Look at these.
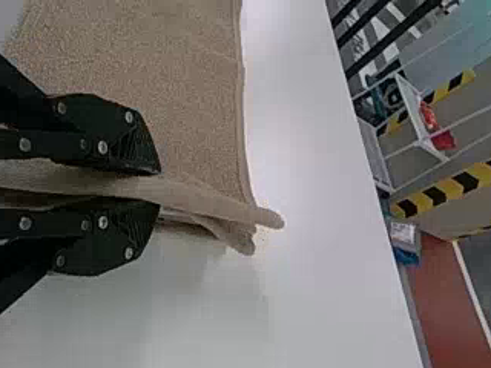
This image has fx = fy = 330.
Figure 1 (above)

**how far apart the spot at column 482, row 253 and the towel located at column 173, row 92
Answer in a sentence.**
Between the spot at column 482, row 253 and the towel located at column 173, row 92, the distance is 3478mm.

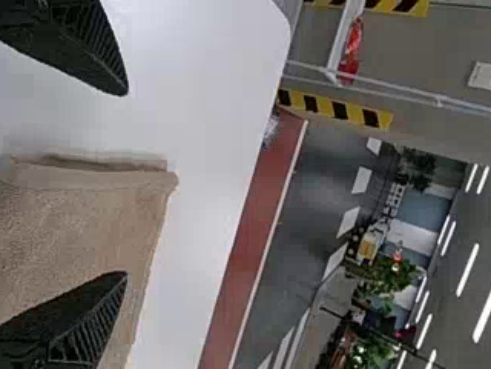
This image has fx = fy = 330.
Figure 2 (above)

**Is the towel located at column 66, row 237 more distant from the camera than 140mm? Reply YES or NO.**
YES.

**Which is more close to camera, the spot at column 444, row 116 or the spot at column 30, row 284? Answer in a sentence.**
Measured from the camera, the closer of the spot at column 444, row 116 and the spot at column 30, row 284 is the spot at column 30, row 284.

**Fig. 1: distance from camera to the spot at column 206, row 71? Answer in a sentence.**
The distance between the lens and the spot at column 206, row 71 is 330mm.

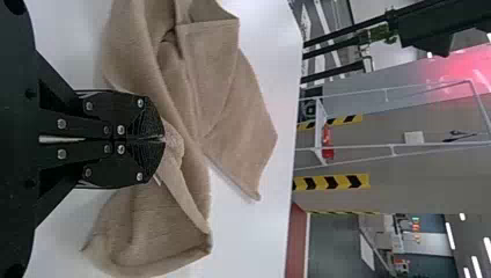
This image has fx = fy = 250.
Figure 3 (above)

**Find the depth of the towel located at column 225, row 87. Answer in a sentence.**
The estimated depth of the towel located at column 225, row 87 from the camera is 348mm.

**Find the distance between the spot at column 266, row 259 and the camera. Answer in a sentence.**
By my estimate, the spot at column 266, row 259 is 477mm from the camera.

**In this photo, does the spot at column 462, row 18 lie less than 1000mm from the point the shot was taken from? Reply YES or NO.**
NO.

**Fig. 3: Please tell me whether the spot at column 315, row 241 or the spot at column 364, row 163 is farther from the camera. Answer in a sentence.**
Between the spot at column 315, row 241 and the spot at column 364, row 163, the greater distance from the camera belongs to the spot at column 315, row 241.

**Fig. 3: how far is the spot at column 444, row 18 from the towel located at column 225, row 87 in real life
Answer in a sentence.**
Taking depth into account, the towel located at column 225, row 87 and the spot at column 444, row 18 are 2021mm apart.

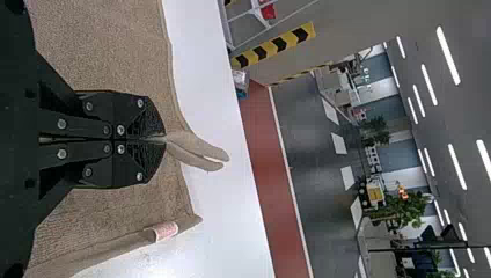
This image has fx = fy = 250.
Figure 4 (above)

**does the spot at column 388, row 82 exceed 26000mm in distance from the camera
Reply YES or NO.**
NO.

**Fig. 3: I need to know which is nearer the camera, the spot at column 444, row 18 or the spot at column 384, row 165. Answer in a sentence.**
Weighing the spot at column 444, row 18 against the spot at column 384, row 165 for camera distance, the nearer is the spot at column 444, row 18.

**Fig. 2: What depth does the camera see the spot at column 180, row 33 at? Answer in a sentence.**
The camera sees the spot at column 180, row 33 at a depth of 306mm.

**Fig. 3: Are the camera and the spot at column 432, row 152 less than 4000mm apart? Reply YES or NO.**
YES.

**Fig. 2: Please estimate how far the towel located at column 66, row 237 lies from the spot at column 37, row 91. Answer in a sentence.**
Measured point to point, the towel located at column 66, row 237 and the spot at column 37, row 91 are 107mm apart.

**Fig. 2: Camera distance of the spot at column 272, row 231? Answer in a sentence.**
Relative to the camera, the spot at column 272, row 231 sits at a depth of 3232mm.

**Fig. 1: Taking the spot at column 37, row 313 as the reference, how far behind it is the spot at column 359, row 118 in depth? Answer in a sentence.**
Taking the spot at column 37, row 313 as the reference, the spot at column 359, row 118 is farther away by 2111mm.

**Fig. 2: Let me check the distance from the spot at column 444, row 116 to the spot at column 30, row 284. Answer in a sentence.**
In the real scene, the spot at column 444, row 116 and the spot at column 30, row 284 are separated by 1921mm, point to point.

